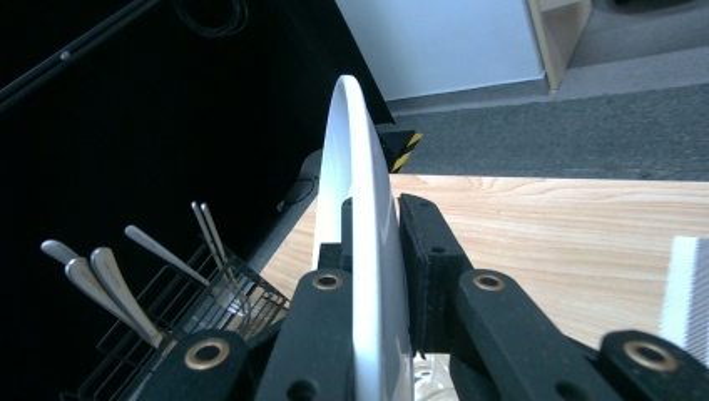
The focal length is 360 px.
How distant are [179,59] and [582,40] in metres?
1.625

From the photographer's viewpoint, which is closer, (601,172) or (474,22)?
(601,172)

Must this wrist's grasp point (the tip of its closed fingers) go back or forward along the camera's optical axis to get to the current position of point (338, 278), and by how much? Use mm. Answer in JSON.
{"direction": "back", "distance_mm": 40}

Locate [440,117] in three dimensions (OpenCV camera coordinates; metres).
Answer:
(0.414, -0.391, 1.721)

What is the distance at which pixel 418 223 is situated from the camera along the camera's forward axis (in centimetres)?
8.9

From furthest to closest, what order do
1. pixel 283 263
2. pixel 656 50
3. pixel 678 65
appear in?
1. pixel 656 50
2. pixel 678 65
3. pixel 283 263

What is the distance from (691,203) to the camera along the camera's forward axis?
31.9 centimetres

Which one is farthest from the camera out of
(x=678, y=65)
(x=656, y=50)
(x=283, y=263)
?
(x=656, y=50)

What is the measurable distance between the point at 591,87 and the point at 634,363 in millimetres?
1595

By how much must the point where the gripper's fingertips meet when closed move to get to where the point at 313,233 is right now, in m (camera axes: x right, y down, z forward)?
(-0.073, 0.047, 0.477)

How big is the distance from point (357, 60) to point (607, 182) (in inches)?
48.61

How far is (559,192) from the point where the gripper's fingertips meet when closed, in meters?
0.359

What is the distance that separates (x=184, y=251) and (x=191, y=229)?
0.085 m

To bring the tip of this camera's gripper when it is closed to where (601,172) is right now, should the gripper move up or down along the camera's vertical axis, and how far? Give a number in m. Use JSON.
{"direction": "up", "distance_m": 0.088}

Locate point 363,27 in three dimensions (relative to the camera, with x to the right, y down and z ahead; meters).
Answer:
(0.048, -0.782, 1.639)

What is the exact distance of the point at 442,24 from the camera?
4.747 feet

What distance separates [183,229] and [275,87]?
2.271ft

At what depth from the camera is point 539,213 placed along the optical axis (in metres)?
0.393

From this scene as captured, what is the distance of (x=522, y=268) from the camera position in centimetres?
36.1

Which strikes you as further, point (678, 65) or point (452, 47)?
point (452, 47)

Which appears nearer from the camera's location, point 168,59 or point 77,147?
point 77,147

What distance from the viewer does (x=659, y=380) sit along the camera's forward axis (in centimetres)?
4.9

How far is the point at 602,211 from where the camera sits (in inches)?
14.06

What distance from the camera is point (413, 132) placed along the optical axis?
1.733 m

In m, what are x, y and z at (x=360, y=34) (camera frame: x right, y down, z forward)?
(0.033, -0.771, 1.683)

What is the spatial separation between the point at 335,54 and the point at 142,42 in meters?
0.679

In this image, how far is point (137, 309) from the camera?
1.104 feet
